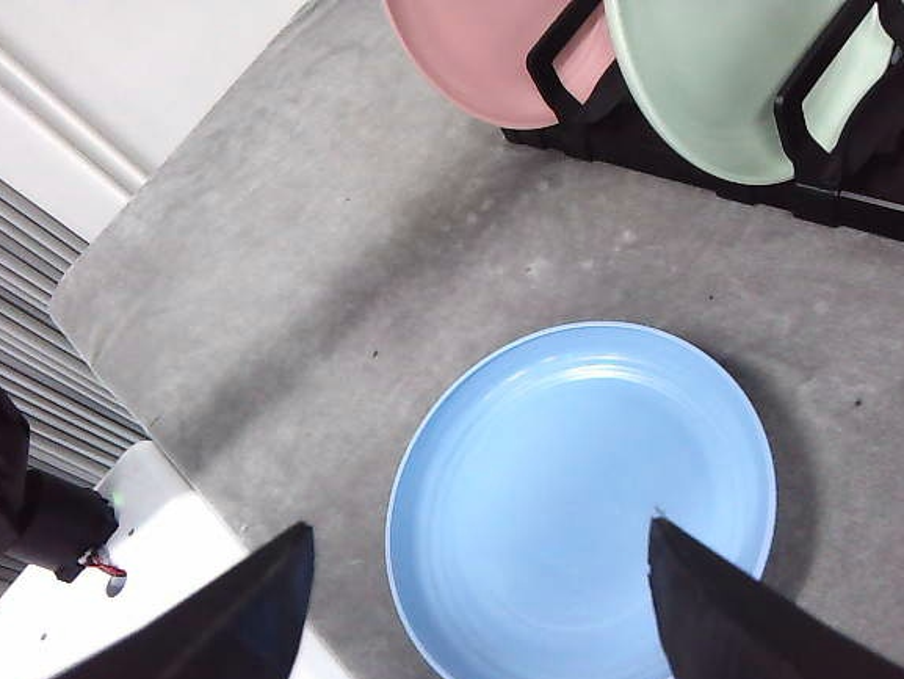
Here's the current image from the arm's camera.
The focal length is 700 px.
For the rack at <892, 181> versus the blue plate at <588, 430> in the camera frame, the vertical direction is up.
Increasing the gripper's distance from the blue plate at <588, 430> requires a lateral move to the left.
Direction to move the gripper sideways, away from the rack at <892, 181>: left.
